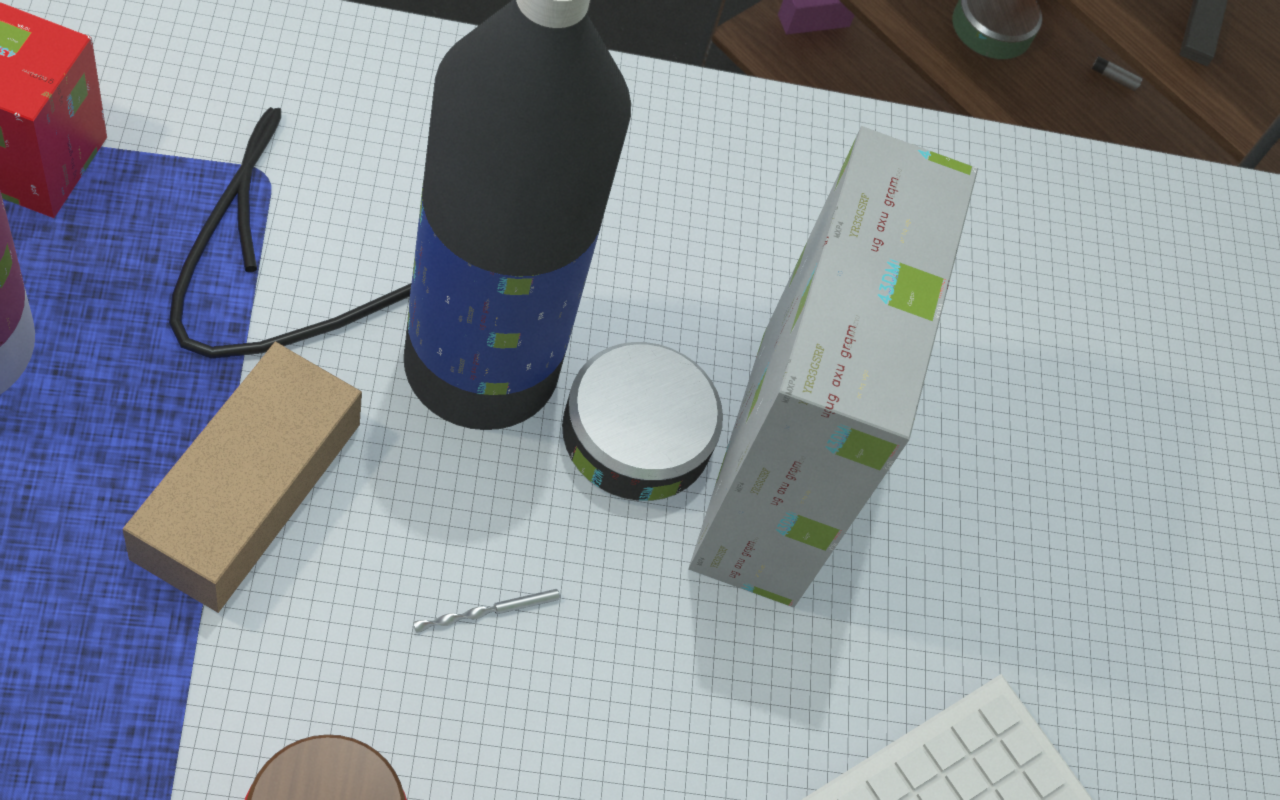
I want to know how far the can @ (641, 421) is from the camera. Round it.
90 centimeters
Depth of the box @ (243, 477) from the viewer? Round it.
83 centimeters
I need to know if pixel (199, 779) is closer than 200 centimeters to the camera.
yep
